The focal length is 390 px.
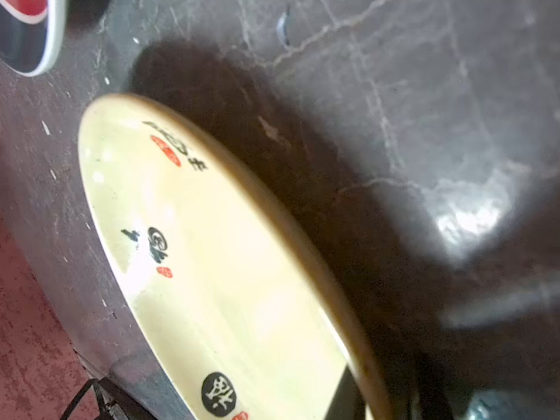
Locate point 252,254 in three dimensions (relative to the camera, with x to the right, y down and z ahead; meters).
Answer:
(-0.007, 0.012, 0.127)

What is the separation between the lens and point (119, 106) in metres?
0.119

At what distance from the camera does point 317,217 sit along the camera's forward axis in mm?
101

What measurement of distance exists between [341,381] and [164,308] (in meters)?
0.117

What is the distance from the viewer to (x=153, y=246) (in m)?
0.175

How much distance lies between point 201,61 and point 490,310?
0.299 ft

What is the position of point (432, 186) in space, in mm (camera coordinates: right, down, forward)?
(28, -4, 69)

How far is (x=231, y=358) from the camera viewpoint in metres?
0.173

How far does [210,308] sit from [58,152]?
16.1 cm

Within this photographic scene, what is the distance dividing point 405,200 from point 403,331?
0.035 m

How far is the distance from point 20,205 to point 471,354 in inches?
20.28

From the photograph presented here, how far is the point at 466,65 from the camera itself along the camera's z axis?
53 mm

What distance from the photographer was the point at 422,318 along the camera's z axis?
0.285 ft

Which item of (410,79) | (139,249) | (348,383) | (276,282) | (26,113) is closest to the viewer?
(410,79)

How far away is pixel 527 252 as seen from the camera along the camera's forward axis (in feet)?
0.193

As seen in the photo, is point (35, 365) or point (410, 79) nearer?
point (410, 79)

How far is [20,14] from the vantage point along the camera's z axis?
0.534 feet

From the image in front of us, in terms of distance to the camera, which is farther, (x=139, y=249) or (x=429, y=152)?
(x=139, y=249)

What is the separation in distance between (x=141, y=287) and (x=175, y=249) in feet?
0.108

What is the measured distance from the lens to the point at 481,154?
0.058m

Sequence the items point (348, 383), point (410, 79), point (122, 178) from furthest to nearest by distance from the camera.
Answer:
point (122, 178)
point (348, 383)
point (410, 79)

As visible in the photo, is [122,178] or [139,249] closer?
[122,178]

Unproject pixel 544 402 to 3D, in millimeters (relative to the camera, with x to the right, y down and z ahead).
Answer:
(51, 35, 70)
